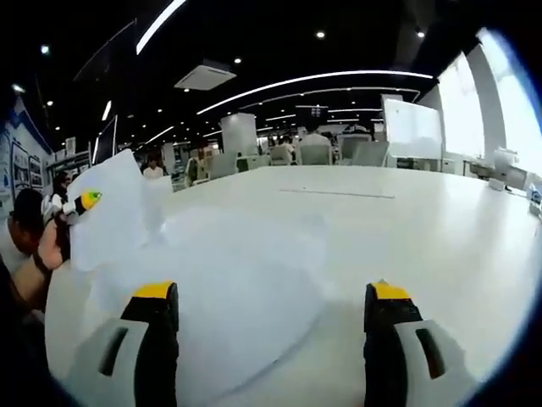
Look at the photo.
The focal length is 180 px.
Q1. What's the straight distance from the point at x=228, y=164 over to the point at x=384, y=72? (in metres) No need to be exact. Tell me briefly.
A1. roughly 3.9 metres

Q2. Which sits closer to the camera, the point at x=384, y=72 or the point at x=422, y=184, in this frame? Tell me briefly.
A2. That's the point at x=422, y=184.

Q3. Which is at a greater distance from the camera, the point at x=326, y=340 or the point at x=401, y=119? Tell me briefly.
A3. The point at x=401, y=119 is more distant.

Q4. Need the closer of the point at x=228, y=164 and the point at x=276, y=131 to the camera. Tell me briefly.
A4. The point at x=228, y=164 is nearer the lens.

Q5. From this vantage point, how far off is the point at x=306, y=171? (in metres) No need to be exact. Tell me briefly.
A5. Estimated at 0.8 metres.

